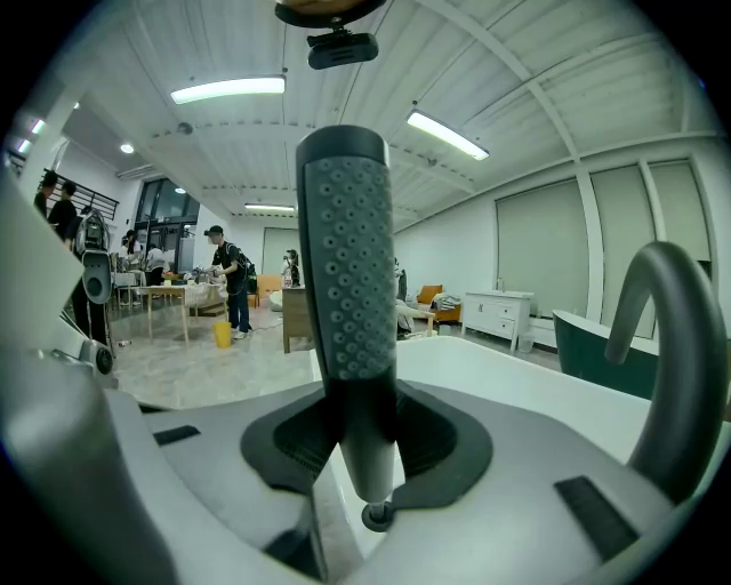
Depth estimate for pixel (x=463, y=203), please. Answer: Around 3327 millimeters
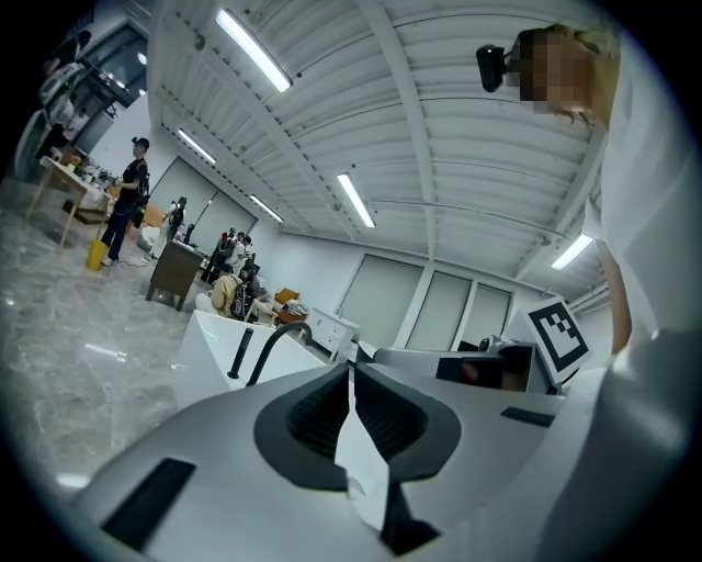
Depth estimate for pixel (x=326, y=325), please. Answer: Around 3336 millimeters
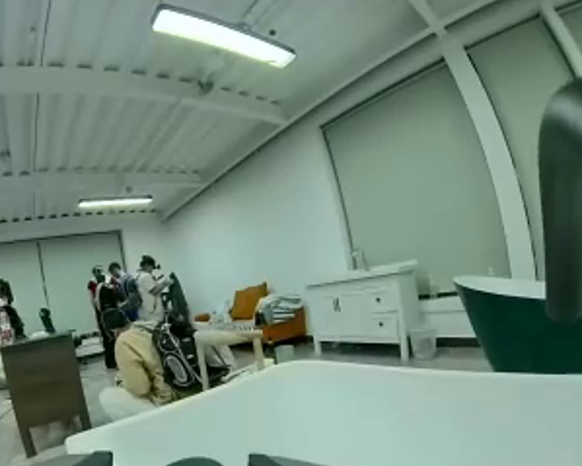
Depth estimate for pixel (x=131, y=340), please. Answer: Around 1231 millimeters
